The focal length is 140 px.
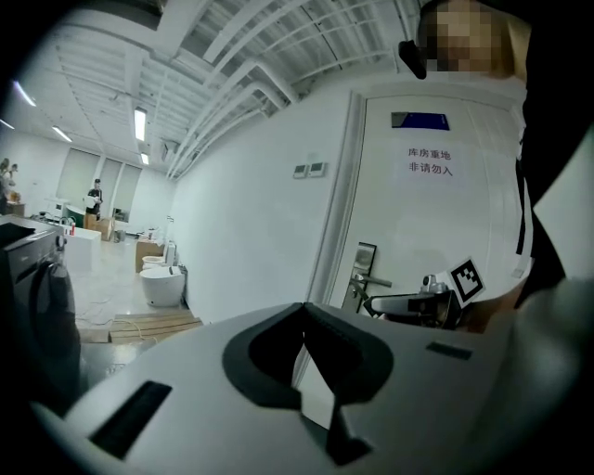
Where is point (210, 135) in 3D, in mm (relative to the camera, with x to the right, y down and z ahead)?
(-1395, -1570, 1696)

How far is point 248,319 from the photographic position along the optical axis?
0.07 metres

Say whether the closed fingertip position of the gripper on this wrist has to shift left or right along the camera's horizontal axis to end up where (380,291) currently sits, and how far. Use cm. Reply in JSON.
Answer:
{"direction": "right", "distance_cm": 30.1}

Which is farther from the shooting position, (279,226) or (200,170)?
(200,170)

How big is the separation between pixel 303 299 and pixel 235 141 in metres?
1.86

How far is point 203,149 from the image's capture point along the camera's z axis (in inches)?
74.37

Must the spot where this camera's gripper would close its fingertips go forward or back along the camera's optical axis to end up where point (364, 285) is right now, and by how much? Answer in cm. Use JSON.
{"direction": "forward", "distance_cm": 39.2}

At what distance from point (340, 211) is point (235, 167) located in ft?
4.00

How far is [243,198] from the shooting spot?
106.4 cm

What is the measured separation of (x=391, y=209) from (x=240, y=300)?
3.415 ft

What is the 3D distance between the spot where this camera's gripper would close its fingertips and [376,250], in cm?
48.9

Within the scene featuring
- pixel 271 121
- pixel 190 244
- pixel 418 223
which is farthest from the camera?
pixel 190 244

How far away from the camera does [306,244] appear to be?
26.47 inches

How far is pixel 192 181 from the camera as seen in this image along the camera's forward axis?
2.36m

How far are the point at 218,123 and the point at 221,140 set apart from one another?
0.35m

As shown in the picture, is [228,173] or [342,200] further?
[228,173]

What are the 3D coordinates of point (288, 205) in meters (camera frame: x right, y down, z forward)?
(-0.064, -0.174, 0.782)

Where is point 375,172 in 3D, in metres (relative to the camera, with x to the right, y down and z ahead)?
(0.333, -0.282, 0.542)

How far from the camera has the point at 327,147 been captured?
694 millimetres

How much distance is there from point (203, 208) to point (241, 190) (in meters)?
0.90

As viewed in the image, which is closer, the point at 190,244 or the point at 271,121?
the point at 271,121

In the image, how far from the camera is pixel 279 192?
2.743 feet

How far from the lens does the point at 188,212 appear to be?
2.05 m

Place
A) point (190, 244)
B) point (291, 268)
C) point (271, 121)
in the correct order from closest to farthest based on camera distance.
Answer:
point (291, 268) < point (271, 121) < point (190, 244)

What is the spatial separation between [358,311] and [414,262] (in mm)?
283

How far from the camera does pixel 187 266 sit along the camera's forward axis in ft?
5.54

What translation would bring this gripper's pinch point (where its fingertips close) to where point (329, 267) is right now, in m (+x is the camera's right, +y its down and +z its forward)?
(0.120, 0.084, 0.481)
